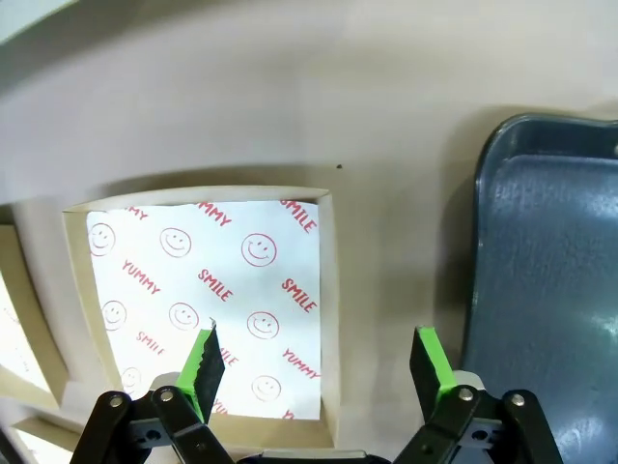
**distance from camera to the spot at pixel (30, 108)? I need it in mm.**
157

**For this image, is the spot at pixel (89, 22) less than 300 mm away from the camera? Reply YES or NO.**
YES.

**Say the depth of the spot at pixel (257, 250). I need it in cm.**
17.4

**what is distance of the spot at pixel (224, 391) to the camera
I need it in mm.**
202

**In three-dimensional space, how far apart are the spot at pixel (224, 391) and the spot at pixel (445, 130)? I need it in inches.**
7.7

